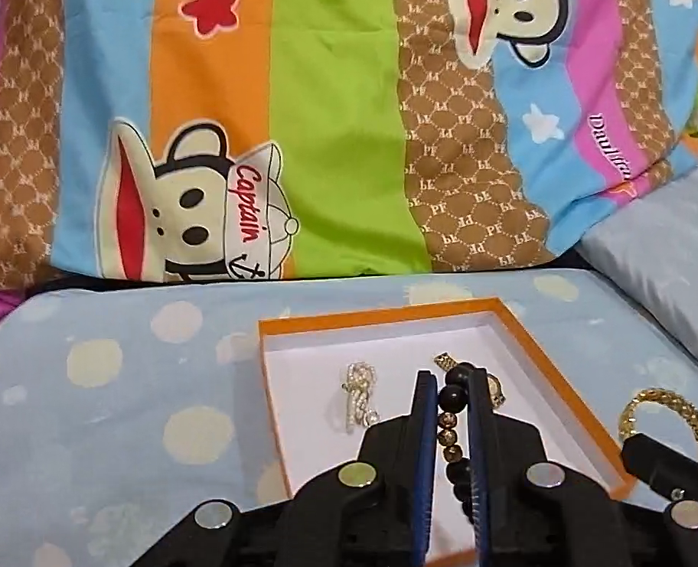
Operator: How far does the surface at (98, 255) lie from the point of view of this shot (cm)?
Robot: Around 43.9 cm.
Operator: How far does the surface at (544, 154) lie from the point of view of this shot (cm)?
Robot: 55.0 cm from the camera.
Operator: Camera-to-surface at (644, 67) range (cm)?
Robot: It's about 62.2 cm away.
Operator: nearer the camera? the surface at (510, 266) or the surface at (224, 360)
Robot: Going with the surface at (224, 360).
Operator: How far is the surface at (262, 458) from where the picture was taken (cm)?
Robot: About 28.7 cm.
